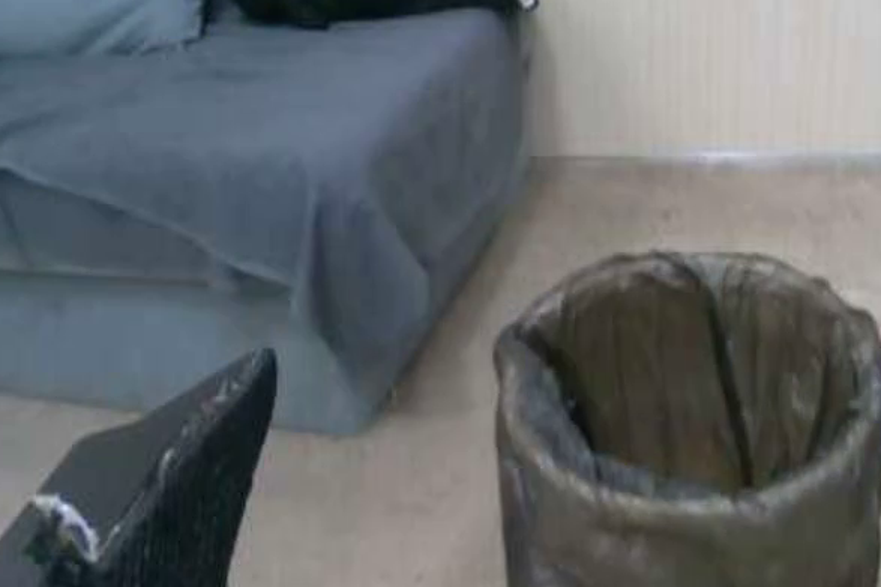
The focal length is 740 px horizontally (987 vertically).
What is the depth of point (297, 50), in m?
1.13
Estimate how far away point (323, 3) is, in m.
1.21
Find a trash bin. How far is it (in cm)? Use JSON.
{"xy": [697, 427], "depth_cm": 64.5}
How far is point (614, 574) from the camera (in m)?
0.43
